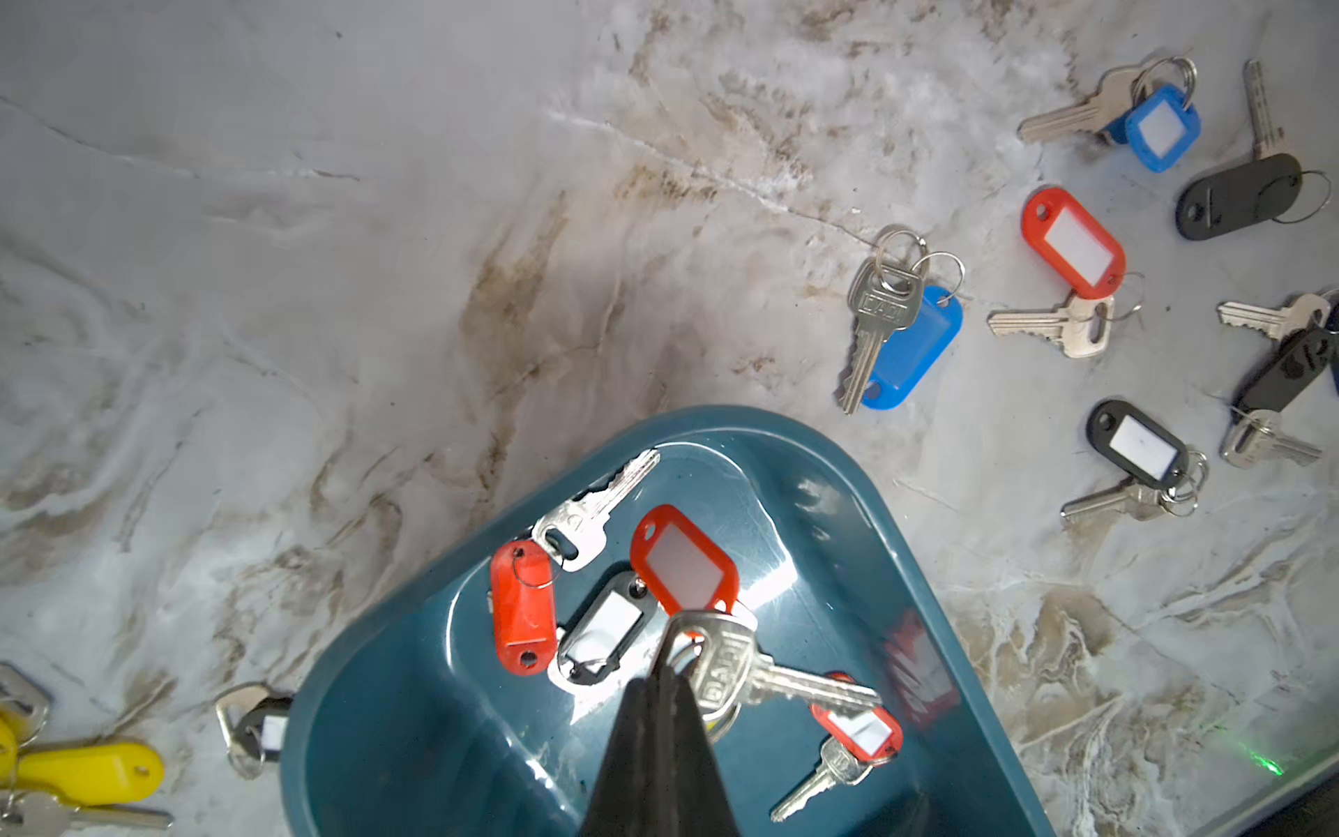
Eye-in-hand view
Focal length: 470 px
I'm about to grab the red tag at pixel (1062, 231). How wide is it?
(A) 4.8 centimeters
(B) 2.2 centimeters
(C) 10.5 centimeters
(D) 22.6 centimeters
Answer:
(B)
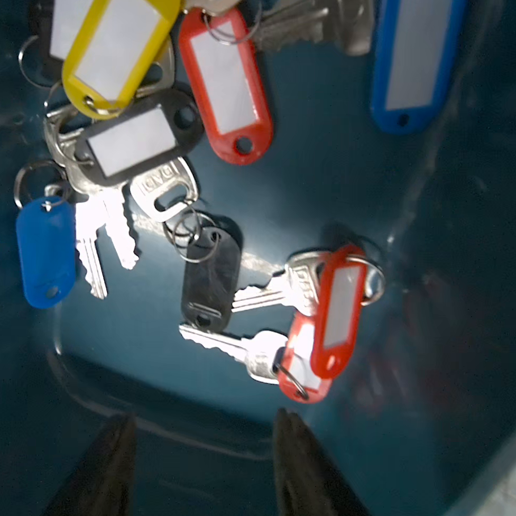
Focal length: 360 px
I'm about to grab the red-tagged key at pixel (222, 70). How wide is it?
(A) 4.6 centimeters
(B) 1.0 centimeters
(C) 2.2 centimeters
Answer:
(C)
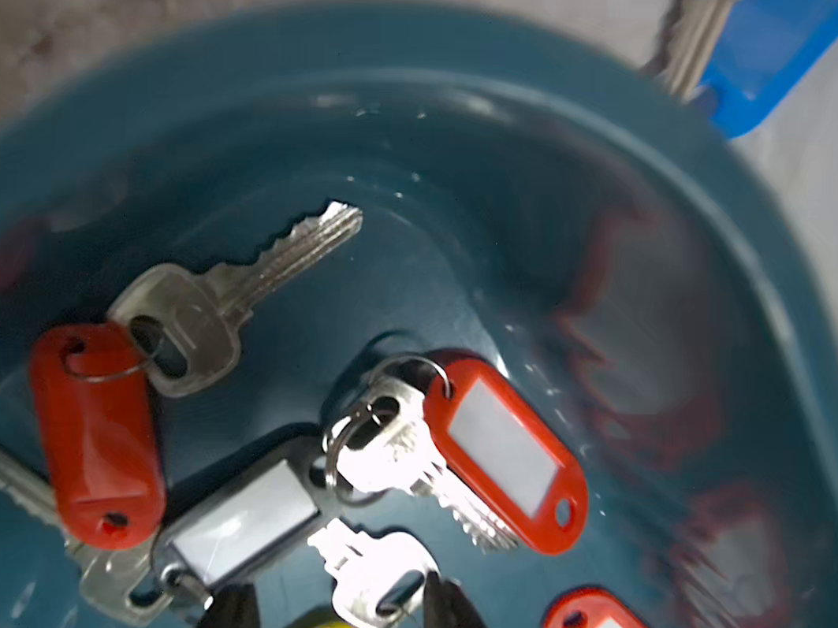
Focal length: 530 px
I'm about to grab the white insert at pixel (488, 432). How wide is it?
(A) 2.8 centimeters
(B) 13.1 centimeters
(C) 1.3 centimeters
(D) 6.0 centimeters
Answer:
(C)
